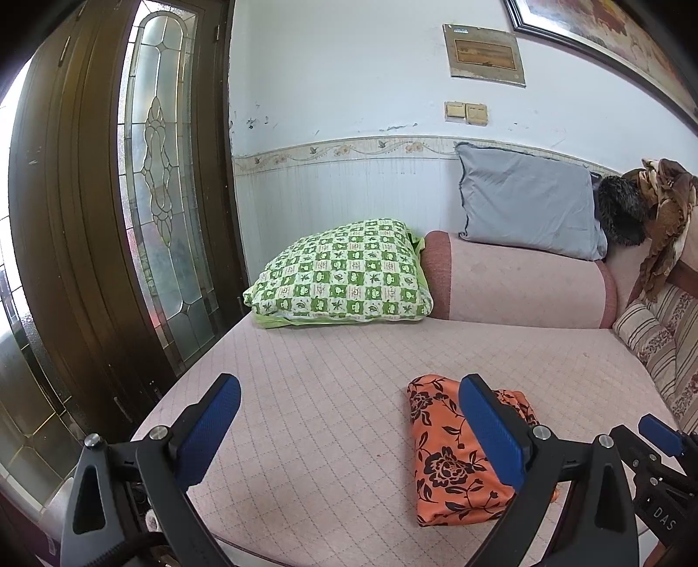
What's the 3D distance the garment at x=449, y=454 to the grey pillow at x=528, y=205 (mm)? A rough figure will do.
848 mm.
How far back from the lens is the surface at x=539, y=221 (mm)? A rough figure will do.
737 mm.
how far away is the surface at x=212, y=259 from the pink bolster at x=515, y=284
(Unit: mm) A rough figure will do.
1171 mm.
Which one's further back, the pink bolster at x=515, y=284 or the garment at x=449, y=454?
The pink bolster.
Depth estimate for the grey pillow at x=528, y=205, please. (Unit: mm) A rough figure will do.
741 mm.
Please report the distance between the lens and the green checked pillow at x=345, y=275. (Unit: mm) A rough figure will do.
723 mm.
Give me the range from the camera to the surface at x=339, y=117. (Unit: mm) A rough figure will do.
927 mm.
